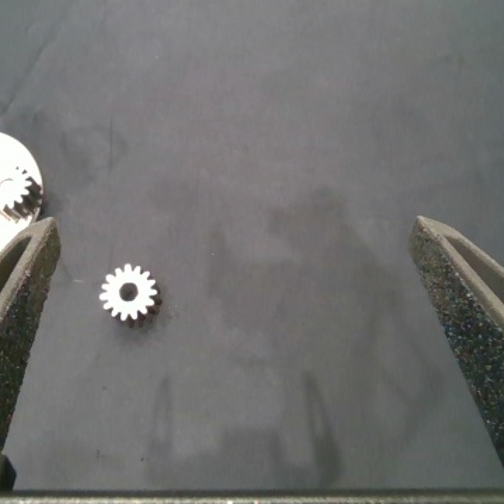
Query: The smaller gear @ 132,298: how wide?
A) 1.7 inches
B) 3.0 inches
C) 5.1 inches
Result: A) 1.7 inches
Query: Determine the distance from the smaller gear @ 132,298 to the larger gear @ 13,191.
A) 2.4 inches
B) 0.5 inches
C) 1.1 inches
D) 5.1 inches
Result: D) 5.1 inches
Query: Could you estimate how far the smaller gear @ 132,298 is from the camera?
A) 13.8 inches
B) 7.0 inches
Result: A) 13.8 inches
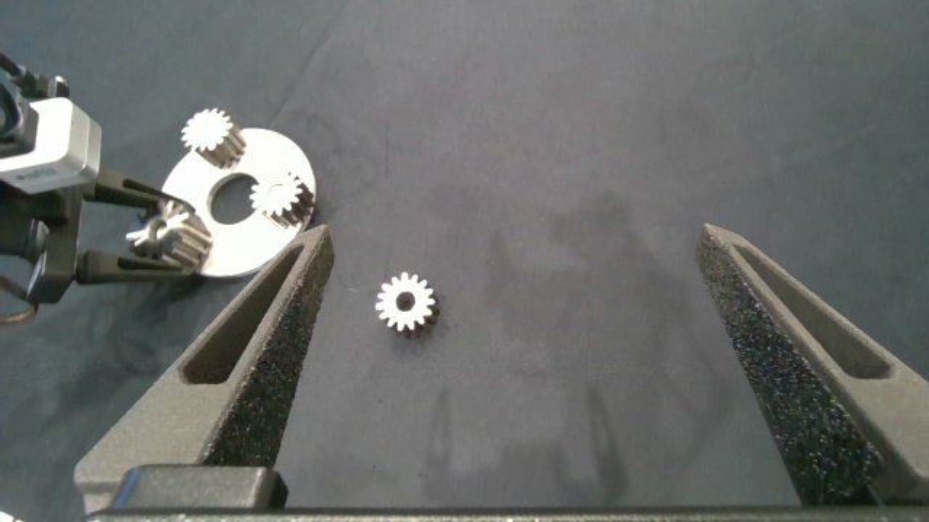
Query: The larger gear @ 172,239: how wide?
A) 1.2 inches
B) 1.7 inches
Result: B) 1.7 inches
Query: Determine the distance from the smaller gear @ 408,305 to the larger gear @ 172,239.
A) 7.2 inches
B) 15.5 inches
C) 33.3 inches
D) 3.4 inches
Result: A) 7.2 inches
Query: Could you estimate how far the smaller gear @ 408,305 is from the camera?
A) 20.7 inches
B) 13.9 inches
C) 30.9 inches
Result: B) 13.9 inches
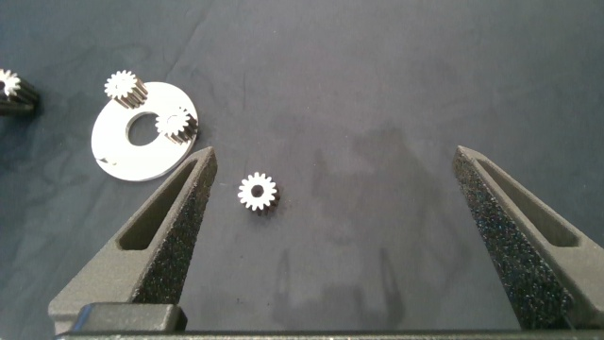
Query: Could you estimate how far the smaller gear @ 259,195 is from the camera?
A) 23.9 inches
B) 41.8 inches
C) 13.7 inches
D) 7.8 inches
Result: C) 13.7 inches
